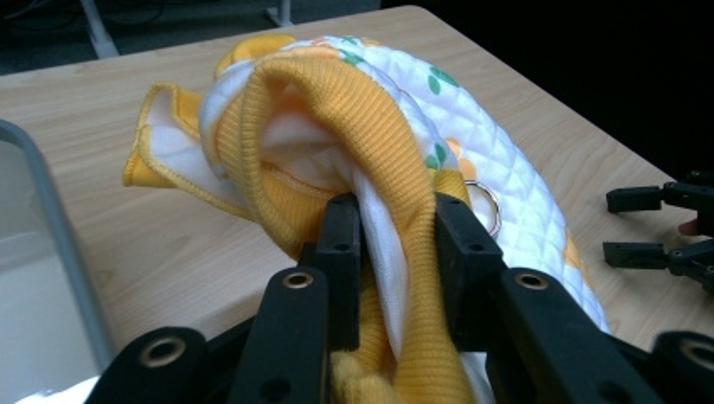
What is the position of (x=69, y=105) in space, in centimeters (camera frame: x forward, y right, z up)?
(31.1, -24.6, 8.3)

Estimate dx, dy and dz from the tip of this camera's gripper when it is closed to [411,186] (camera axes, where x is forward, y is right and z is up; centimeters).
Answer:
(-2.0, 0.4, 1.2)

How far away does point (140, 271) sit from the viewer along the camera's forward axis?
23.4 cm

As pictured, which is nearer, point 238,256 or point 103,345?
point 103,345

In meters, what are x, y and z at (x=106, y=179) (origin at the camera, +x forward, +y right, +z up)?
(0.273, -0.188, 0.017)

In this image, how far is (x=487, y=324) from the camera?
0.08m

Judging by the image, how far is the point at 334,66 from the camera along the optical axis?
3.58 inches

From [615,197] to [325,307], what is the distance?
36.6cm

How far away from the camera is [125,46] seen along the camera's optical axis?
136.8 centimetres

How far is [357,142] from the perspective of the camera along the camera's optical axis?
9.0 centimetres

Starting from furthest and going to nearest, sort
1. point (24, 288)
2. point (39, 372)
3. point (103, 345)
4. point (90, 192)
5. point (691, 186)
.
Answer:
point (691, 186) > point (90, 192) > point (24, 288) > point (39, 372) > point (103, 345)

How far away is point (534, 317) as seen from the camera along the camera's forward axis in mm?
61

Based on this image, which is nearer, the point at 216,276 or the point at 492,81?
the point at 216,276

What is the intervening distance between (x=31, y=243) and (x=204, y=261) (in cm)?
10.4

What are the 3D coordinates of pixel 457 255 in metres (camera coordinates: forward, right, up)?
(0.078, 0.021, -0.011)

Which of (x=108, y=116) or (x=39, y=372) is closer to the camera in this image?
(x=39, y=372)

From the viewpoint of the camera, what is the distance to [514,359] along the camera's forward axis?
0.07m

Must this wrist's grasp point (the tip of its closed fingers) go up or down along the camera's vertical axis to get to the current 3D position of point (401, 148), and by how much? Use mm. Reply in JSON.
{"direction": "up", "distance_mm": 21}

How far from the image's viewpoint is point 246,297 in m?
0.24

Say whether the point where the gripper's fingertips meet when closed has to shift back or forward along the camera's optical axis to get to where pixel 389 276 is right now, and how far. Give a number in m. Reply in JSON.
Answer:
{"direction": "back", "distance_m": 0.025}

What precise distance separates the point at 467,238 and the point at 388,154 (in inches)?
1.12

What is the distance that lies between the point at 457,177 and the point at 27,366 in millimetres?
237

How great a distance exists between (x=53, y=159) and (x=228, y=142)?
26.4 cm

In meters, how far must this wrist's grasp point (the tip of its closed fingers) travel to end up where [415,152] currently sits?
0.03

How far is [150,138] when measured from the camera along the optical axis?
0.13 meters

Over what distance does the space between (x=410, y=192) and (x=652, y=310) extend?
1.005 ft

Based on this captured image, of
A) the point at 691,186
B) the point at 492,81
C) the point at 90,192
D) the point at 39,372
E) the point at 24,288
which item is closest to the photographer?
the point at 39,372
